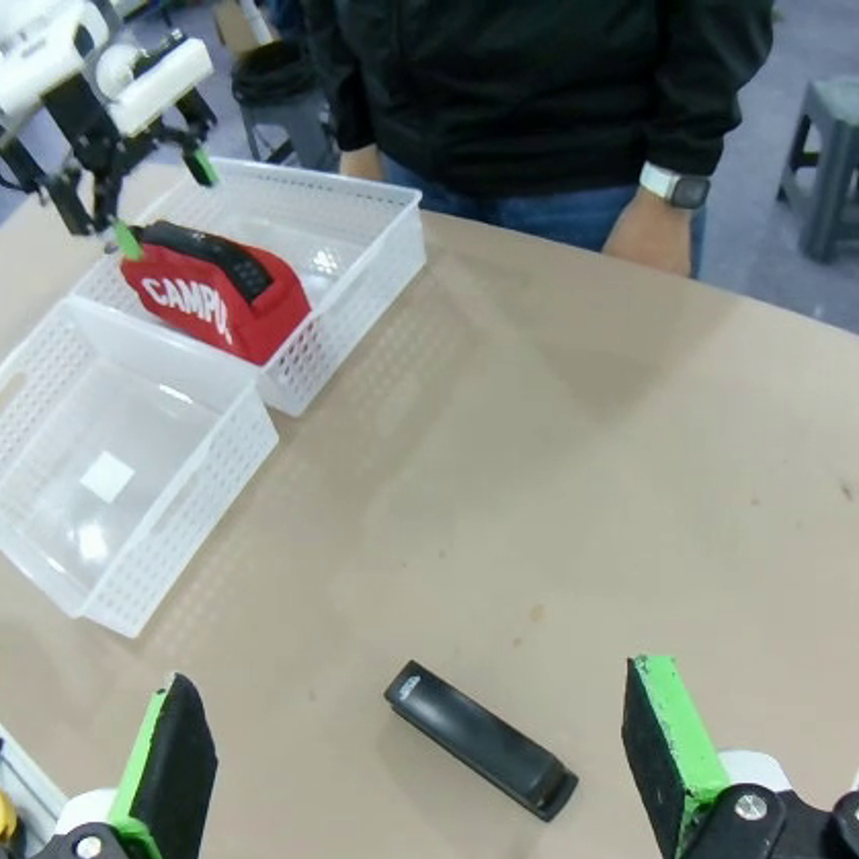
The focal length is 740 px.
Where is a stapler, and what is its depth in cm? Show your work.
Pixel: (478, 739)
Opposite edges: (396, 678), (567, 802)
Size in the image = √((567 - 396)² + (802 - 678)²) = 211 px
Actual size ≈ 11.9 cm
Depth = focal length · actual size / size in the image = 740 · 11.9 / 211 = 41.7 cm
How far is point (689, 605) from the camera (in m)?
0.447
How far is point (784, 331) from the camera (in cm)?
53.7
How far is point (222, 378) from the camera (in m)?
0.532
